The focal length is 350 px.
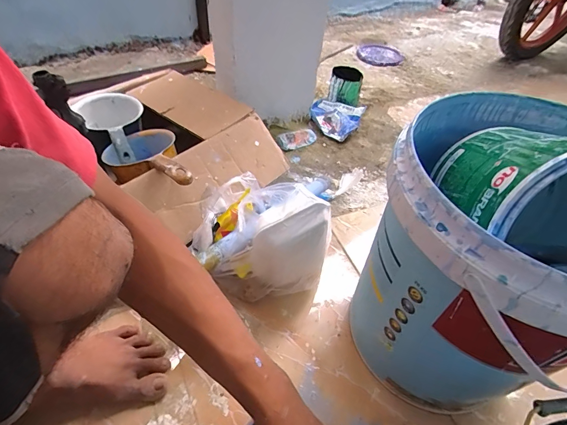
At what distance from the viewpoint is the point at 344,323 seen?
1.994ft

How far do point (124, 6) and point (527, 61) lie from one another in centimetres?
156.7

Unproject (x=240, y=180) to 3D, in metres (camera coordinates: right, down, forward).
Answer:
(-0.073, -0.054, 0.584)

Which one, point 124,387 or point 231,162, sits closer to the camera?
point 124,387

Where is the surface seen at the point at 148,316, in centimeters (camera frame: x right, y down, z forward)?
(-13.8, 10.7, 35.4)

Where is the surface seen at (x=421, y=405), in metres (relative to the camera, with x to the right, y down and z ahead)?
(0.210, 0.293, 0.524)

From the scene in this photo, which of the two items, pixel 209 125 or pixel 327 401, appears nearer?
pixel 327 401

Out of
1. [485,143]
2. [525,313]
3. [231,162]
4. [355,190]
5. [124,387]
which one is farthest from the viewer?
[355,190]

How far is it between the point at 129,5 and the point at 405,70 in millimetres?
1055

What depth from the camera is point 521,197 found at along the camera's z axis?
11.03 inches

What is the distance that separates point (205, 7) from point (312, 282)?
1277 millimetres

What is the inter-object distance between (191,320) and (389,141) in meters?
0.83

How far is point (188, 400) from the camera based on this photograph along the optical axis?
1.678 ft

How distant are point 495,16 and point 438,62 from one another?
0.71m

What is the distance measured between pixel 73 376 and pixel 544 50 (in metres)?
1.93

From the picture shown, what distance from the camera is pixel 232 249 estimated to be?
0.53 metres

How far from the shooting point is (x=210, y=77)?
127.7 cm

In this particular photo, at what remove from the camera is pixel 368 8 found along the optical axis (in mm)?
1854

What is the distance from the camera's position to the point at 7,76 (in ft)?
0.80

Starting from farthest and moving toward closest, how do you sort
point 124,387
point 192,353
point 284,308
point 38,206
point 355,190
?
point 355,190 > point 284,308 > point 124,387 > point 192,353 > point 38,206

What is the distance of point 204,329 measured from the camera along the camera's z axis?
33.1 centimetres

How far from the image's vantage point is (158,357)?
1.772 ft

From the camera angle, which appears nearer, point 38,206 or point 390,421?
point 38,206
